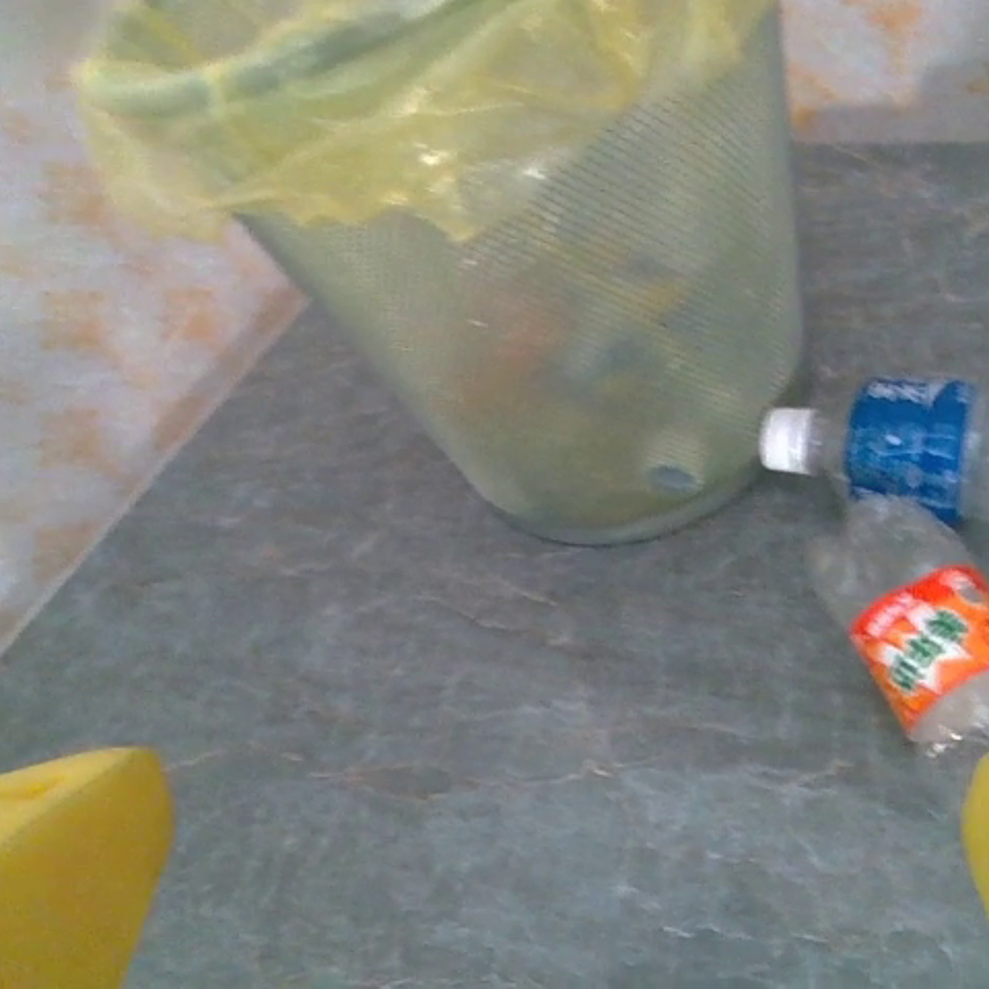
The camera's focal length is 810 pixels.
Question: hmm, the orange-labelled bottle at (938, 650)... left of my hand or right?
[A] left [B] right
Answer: B

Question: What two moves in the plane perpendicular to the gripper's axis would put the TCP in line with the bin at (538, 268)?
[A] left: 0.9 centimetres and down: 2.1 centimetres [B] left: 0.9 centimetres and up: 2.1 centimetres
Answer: B

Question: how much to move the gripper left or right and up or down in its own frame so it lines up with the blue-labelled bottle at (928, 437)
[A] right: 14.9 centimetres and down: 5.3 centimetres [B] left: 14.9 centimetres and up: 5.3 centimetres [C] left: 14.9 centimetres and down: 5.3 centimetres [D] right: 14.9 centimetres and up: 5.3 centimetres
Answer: A

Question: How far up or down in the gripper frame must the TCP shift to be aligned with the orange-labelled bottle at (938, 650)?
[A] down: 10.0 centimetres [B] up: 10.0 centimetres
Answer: A

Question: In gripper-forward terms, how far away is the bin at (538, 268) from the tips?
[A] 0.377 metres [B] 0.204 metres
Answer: B

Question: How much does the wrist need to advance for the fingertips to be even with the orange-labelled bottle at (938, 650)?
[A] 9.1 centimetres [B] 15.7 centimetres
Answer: B

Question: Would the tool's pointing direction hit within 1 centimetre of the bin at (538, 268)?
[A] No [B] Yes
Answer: A

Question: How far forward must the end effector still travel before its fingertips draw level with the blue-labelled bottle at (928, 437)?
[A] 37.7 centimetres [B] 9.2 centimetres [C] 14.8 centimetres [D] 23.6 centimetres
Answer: D

